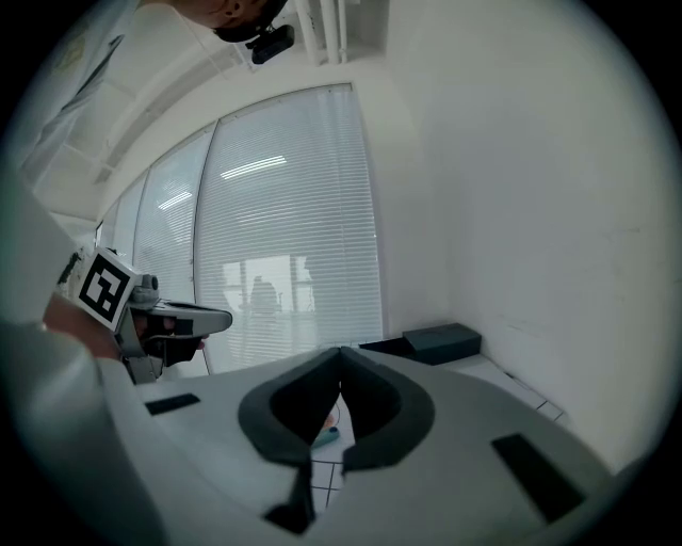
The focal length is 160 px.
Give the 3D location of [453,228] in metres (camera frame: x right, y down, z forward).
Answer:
(0.441, -0.168, 0.547)

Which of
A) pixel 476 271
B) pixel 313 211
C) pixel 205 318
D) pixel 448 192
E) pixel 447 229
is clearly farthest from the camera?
pixel 313 211

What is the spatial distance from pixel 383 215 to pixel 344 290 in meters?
0.373

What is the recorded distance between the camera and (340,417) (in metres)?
0.280

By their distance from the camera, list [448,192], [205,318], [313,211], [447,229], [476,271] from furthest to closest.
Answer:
[313,211]
[447,229]
[448,192]
[476,271]
[205,318]

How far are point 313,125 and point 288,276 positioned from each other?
2.841 feet

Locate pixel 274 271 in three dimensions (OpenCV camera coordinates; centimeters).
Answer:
(-31.7, 0.0, 73.3)

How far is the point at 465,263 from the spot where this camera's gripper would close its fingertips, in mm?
608

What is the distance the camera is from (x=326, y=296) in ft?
2.336

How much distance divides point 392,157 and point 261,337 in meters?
1.109

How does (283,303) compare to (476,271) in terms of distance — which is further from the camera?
(283,303)

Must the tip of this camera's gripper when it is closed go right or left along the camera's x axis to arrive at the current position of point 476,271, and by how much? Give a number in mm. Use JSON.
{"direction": "right", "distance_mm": 455}

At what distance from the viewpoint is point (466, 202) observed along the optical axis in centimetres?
44.5

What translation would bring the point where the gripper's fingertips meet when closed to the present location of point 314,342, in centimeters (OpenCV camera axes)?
(-11.5, 28.0, 60.3)

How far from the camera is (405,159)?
66.9cm

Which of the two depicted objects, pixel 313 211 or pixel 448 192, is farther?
pixel 313 211

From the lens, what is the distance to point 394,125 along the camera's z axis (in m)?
0.673

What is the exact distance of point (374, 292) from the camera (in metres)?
0.695

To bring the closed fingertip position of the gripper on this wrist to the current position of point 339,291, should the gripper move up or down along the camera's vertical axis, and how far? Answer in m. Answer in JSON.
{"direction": "down", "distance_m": 0.037}

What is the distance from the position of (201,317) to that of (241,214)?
786 mm

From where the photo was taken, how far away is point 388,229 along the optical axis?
0.678m

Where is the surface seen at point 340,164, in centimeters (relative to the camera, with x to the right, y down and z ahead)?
(-0.3, -52.8, 71.3)

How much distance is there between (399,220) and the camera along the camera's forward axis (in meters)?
0.673

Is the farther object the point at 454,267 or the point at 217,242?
the point at 217,242

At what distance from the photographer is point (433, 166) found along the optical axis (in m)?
0.601

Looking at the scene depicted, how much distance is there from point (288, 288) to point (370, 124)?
971 mm

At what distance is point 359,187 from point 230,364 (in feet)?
3.836
